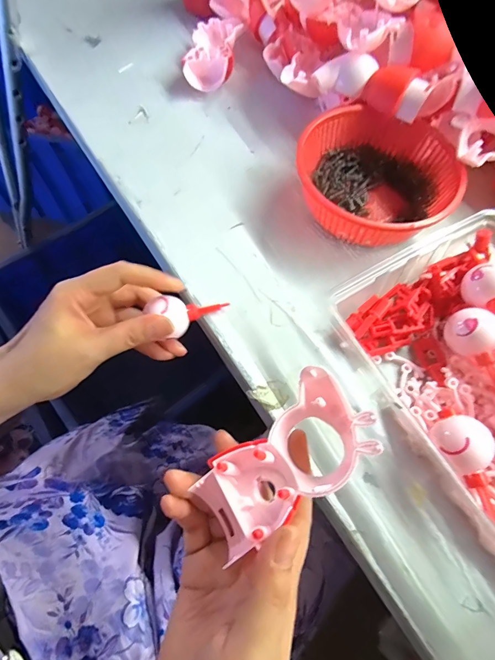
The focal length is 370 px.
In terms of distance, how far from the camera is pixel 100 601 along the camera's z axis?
0.951 ft

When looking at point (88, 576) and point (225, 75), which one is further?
point (225, 75)

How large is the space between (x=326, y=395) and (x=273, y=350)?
0.278 feet

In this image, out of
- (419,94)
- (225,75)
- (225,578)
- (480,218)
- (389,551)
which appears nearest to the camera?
(225,578)

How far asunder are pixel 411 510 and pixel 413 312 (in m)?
0.13

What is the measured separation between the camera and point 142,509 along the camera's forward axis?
14.97 inches

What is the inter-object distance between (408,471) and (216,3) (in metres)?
0.52

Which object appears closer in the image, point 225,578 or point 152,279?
point 225,578

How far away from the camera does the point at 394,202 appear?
1.148ft

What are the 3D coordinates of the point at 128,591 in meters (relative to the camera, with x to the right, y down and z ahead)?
(-0.098, 0.215, 0.305)

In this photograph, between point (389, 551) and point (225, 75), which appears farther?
point (225, 75)

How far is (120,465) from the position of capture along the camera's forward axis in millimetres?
427

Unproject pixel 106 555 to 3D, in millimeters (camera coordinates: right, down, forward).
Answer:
(-124, 198, 326)

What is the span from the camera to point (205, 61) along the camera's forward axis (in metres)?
0.38

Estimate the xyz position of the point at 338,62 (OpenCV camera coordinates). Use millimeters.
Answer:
(82, -241, 335)

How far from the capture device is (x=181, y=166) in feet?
1.16

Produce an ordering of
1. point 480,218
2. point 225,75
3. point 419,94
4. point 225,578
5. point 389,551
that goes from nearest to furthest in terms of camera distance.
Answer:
1. point 225,578
2. point 389,551
3. point 480,218
4. point 419,94
5. point 225,75

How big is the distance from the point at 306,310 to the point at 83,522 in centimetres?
28.2

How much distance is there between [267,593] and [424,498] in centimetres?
13.6

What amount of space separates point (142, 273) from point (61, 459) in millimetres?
290

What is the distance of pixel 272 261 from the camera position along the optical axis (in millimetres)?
318

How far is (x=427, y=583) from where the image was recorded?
22.4cm

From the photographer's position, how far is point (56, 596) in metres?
0.28
